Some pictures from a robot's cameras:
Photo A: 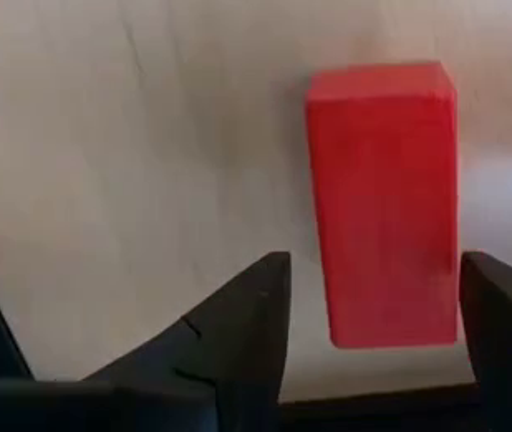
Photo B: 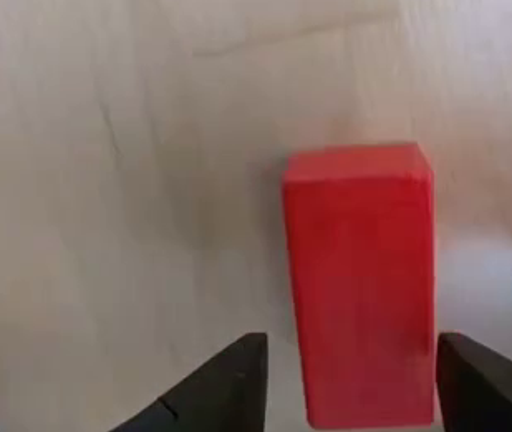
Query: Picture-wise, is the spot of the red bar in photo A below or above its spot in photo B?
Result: above
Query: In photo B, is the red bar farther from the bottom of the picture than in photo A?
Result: no
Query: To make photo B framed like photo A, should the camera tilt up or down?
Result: down
